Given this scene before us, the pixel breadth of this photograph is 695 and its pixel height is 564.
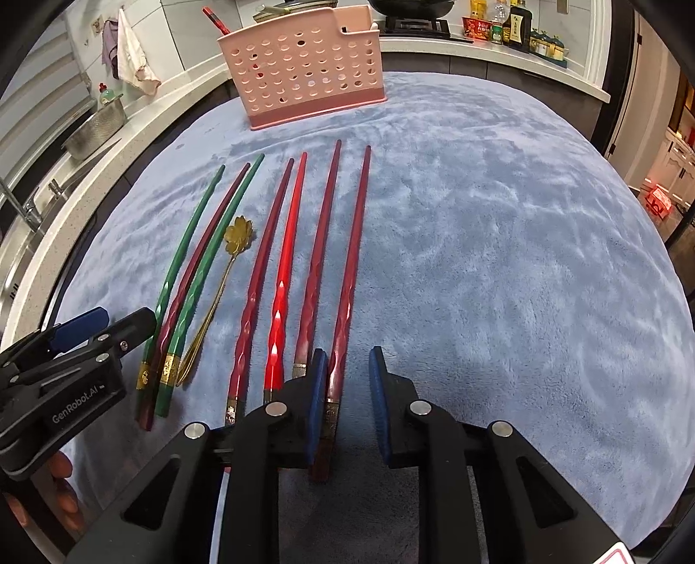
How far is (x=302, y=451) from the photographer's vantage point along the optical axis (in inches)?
2.54

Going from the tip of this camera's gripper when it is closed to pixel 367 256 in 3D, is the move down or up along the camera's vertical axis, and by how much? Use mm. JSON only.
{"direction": "up", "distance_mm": 57}

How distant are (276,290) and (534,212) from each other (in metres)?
0.185

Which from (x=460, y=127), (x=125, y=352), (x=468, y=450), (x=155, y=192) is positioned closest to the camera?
(x=468, y=450)

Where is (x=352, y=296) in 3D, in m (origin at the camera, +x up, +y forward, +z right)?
(-0.002, 0.143, 0.002)

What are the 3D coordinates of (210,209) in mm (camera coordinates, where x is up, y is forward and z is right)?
(71, 204, -120)

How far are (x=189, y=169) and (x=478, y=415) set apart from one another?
361mm

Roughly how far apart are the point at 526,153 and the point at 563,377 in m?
0.209

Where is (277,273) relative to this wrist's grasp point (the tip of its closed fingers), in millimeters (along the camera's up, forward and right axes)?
(47, 25, -43)

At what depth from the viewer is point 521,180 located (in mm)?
174

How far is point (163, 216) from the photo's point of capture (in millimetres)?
214

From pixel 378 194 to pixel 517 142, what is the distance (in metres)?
0.174

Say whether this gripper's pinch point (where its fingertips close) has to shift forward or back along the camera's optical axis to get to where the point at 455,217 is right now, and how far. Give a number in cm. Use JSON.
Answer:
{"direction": "forward", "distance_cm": 3.2}

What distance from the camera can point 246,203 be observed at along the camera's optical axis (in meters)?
0.200

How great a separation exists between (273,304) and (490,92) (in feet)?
1.482

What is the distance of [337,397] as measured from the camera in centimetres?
11.5

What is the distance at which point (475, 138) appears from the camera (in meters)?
0.209

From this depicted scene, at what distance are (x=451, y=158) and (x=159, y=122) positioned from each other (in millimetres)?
589

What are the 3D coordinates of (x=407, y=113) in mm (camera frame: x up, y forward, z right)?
(199, 247, 65)

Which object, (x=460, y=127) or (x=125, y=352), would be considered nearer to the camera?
(x=125, y=352)

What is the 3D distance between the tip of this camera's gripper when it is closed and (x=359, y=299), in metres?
0.035

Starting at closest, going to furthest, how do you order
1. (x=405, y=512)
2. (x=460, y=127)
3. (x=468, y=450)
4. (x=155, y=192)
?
1. (x=468, y=450)
2. (x=405, y=512)
3. (x=460, y=127)
4. (x=155, y=192)

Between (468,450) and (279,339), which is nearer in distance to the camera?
(468,450)

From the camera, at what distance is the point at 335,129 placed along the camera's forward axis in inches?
9.42

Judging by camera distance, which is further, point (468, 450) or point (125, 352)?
point (125, 352)

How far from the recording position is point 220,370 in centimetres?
13.1

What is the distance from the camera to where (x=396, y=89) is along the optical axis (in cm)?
30.4
